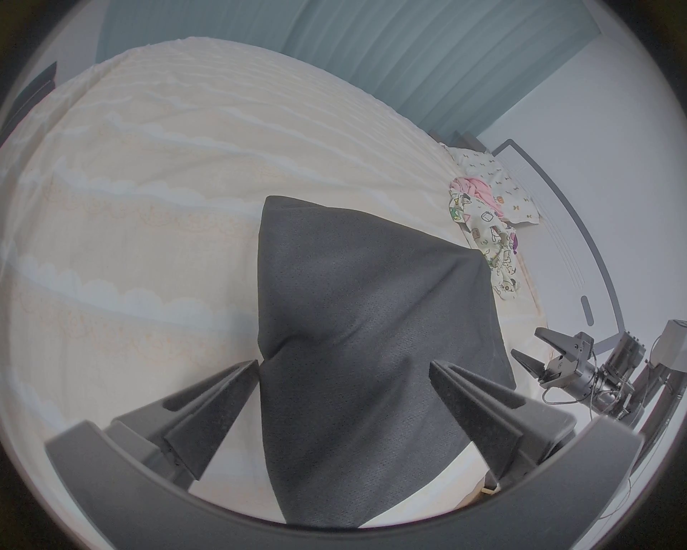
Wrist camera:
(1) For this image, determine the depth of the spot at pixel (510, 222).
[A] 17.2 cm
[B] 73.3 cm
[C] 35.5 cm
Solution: [B] 73.3 cm
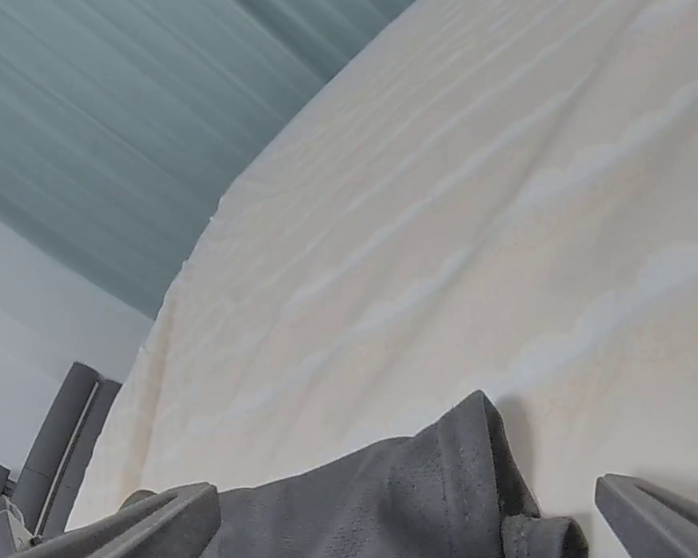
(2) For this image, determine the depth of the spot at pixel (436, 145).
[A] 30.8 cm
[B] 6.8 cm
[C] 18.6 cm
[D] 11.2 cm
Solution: [A] 30.8 cm
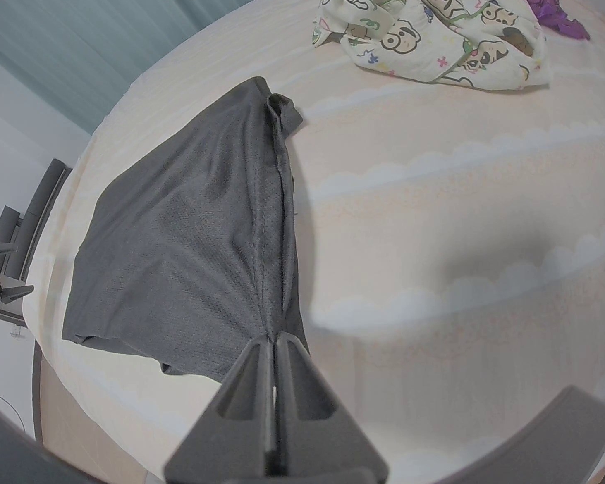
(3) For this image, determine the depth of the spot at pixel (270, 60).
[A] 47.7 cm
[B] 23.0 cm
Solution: [B] 23.0 cm
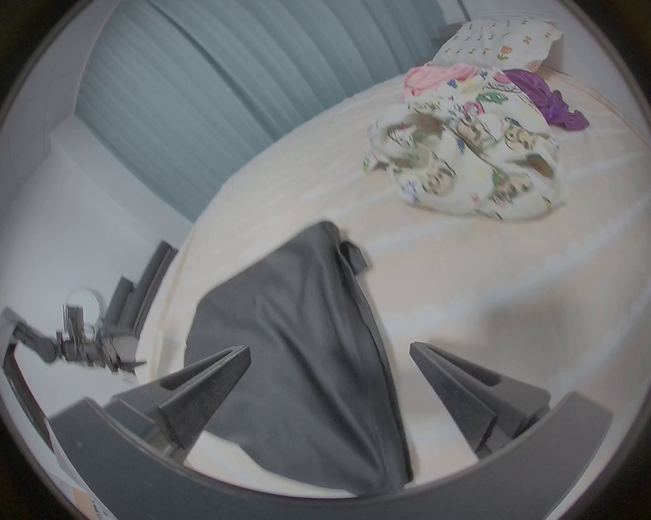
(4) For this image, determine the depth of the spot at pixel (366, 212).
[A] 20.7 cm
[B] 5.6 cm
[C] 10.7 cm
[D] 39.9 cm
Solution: [A] 20.7 cm
